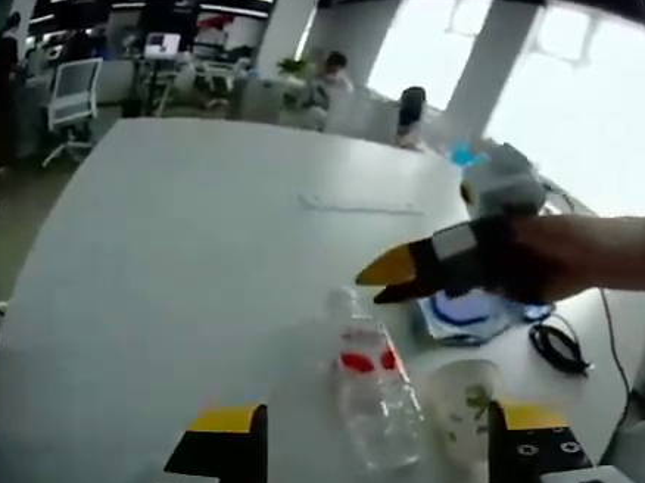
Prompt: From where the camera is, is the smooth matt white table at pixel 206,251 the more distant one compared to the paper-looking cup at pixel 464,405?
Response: Yes

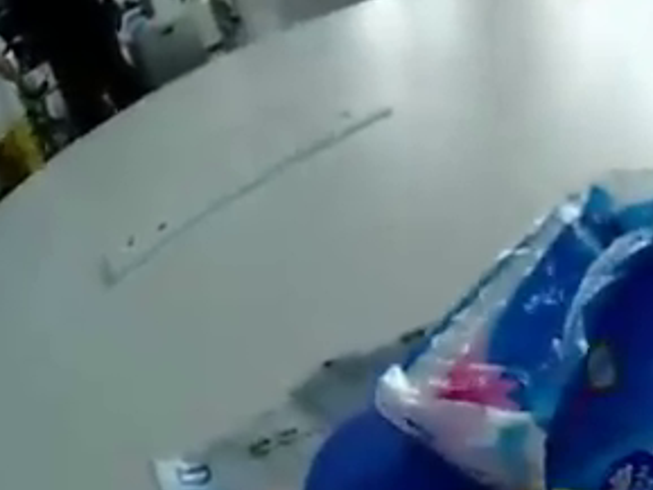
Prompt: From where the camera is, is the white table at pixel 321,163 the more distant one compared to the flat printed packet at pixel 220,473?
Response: Yes

